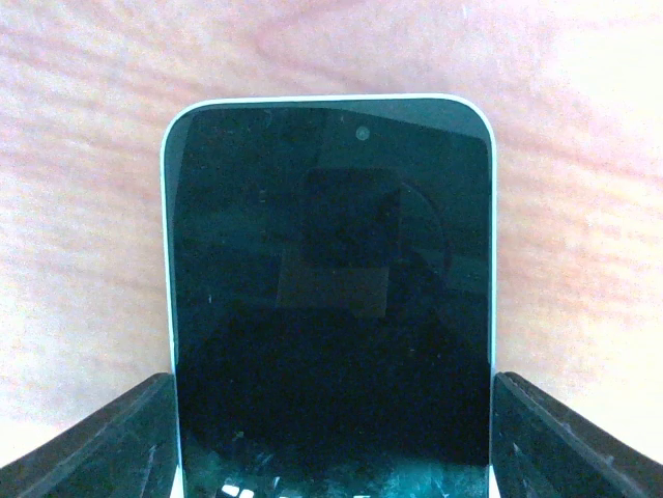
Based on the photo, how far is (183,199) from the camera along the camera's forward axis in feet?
0.273

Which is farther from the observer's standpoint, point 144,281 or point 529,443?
point 144,281

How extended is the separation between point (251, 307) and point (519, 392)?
5.6 centimetres

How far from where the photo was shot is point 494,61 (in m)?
0.093

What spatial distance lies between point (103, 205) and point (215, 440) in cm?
5.9

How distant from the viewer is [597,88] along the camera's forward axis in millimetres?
95

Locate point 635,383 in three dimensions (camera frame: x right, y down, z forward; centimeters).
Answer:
(7.7, 3.3, 10.0)

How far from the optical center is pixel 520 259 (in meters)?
0.097

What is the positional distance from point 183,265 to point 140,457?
0.122 ft

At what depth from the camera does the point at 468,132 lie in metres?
0.082

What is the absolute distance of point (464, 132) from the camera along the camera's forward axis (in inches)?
3.23

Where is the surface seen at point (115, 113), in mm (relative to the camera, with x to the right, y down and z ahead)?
(-48, -31, 91)

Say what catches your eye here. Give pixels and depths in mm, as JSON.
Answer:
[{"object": "orange-brown wooden table", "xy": [580, 156], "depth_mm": 96}]

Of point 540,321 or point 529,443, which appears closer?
point 529,443

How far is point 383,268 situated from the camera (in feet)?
0.277

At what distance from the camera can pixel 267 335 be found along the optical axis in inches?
3.38

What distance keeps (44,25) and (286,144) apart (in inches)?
2.46
